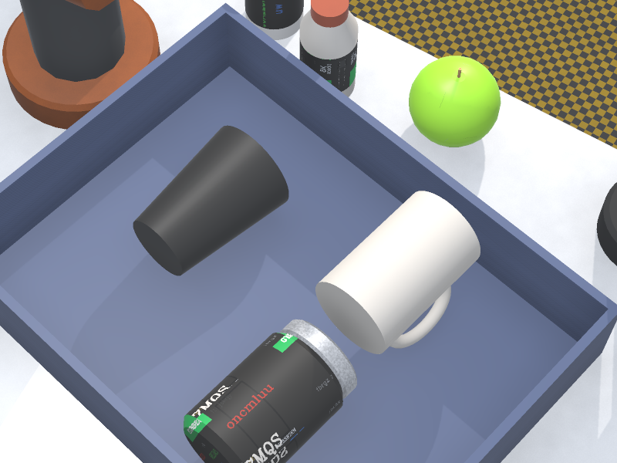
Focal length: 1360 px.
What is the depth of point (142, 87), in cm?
107.0
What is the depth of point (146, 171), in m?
1.10
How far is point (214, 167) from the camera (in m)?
1.02
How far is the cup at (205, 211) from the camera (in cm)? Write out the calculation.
Actual size ≈ 11.9 cm
Endpoints: (156, 261), (266, 152)
Size in pixels = sqrt((266 - 156)^2 + (261 - 152)^2) = 155 px
Depth = focal length * actual size / size in pixels = 1360 * 11.9 / 155 = 104.4 cm
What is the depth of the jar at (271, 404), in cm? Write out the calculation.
Actual size ≈ 7.1 cm
Endpoints: (236, 367), (306, 441)
Size in pixels = sqrt((306 - 236)^2 + (441 - 367)^2) = 102 px
Depth = focal length * actual size / size in pixels = 1360 * 7.1 / 102 = 94.7 cm
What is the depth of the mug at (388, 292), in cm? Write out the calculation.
Actual size ≈ 12.1 cm
Endpoints: (344, 334), (466, 220)
Size in pixels = sqrt((466 - 344)^2 + (334 - 220)^2) = 167 px
Depth = focal length * actual size / size in pixels = 1360 * 12.1 / 167 = 98.5 cm
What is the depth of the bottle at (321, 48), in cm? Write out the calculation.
Actual size ≈ 4.5 cm
Endpoints: (300, 48), (356, 48)
Size in pixels = 356 - 300 = 56 px
Depth = focal length * actual size / size in pixels = 1360 * 4.5 / 56 = 109.3 cm
